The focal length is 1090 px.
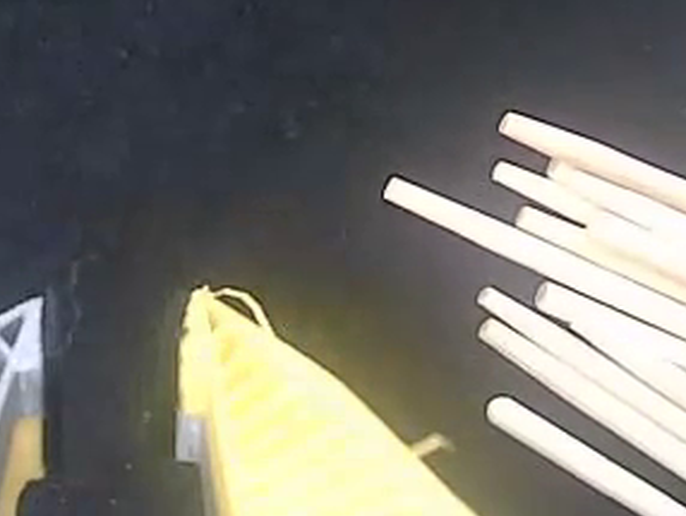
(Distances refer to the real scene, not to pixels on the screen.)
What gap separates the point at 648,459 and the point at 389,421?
0.048 meters

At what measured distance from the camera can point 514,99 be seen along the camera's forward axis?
0.697ft

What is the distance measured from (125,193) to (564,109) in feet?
0.277

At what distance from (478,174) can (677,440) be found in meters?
0.060

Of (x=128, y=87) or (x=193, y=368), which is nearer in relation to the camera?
(x=193, y=368)

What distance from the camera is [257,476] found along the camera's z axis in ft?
0.352

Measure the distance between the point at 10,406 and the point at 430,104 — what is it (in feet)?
0.390

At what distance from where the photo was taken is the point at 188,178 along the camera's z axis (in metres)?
0.198

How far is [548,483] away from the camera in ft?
0.694

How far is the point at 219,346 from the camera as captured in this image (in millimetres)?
133

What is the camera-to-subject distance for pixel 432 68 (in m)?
0.209

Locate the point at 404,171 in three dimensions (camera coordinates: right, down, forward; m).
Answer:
(0.011, -0.016, 0.207)

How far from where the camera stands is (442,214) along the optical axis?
0.209 meters

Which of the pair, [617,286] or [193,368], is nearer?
[193,368]

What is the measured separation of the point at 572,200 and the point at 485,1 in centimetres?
4.1

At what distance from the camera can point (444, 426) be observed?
208 mm

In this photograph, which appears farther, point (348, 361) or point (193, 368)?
point (348, 361)

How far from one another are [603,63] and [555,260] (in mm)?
39

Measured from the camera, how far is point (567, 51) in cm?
21.5

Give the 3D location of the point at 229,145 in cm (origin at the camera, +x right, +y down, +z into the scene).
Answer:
(-2.1, -2.1, 20.0)

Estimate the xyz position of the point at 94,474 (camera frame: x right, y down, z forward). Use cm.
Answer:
(-4.4, 3.9, 19.4)
